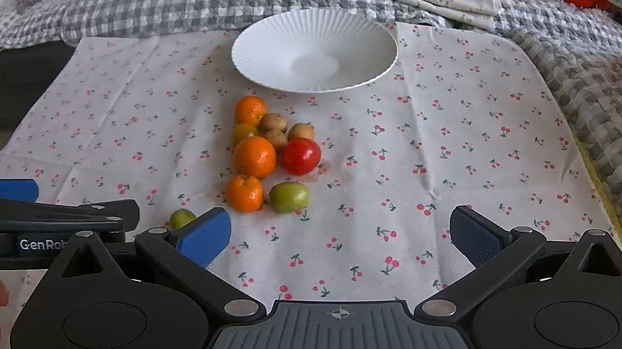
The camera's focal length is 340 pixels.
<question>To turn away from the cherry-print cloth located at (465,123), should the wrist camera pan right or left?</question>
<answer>left</answer>
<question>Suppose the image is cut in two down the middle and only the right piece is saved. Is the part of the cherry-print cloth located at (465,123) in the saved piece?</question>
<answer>yes</answer>
